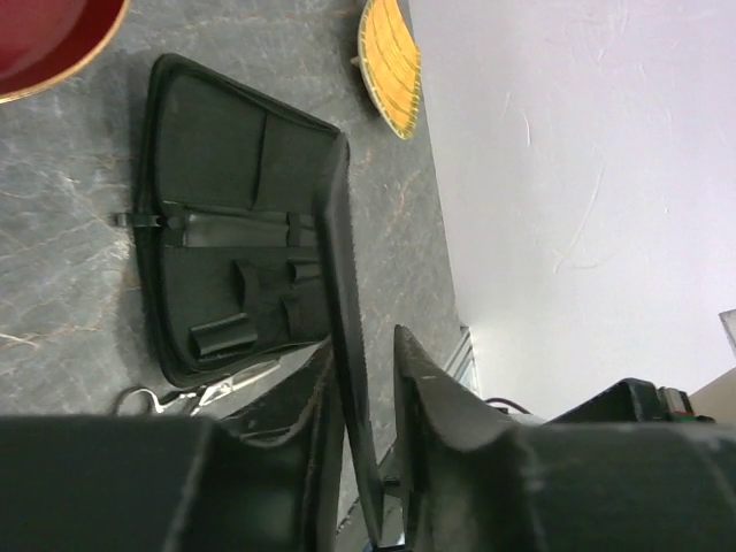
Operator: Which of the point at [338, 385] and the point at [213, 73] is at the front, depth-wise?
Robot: the point at [338, 385]
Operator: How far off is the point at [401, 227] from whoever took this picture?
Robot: 673 millimetres
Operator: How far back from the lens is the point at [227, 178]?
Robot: 338 millimetres
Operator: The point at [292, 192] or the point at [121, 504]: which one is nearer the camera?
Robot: the point at [121, 504]
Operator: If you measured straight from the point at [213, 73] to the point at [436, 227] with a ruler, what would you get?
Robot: 561 millimetres
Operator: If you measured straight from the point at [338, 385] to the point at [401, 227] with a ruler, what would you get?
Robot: 584 millimetres
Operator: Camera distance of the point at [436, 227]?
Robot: 815 millimetres
